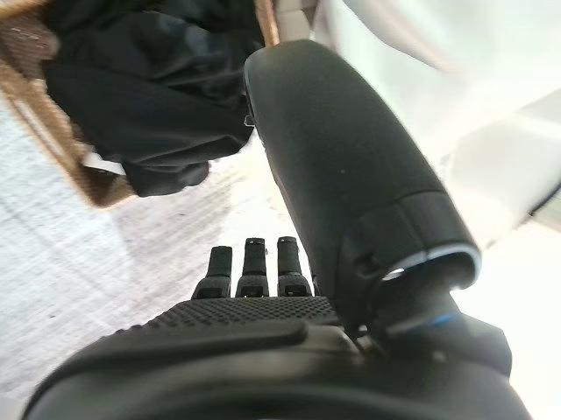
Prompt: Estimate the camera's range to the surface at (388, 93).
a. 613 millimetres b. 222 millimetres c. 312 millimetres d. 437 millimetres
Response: d

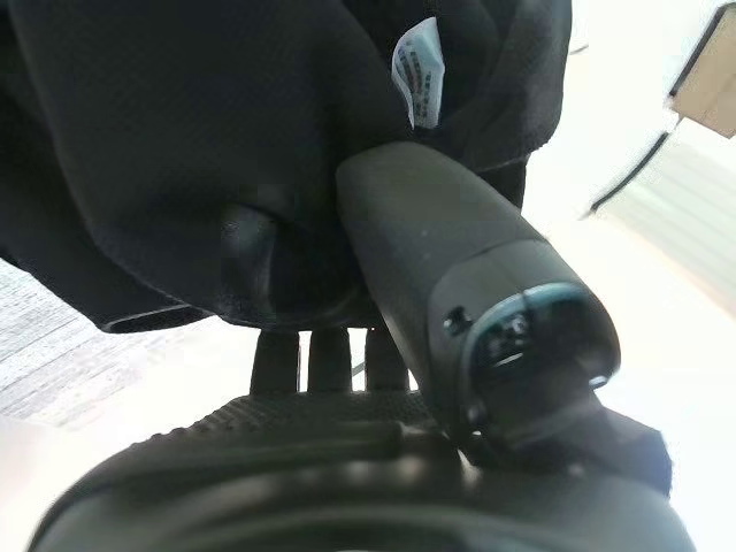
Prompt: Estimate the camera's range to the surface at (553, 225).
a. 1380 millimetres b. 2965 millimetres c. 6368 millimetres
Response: b

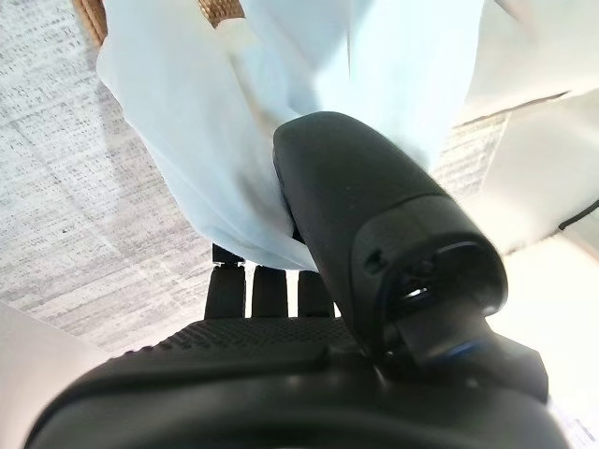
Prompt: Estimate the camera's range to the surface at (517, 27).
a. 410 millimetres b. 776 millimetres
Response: a

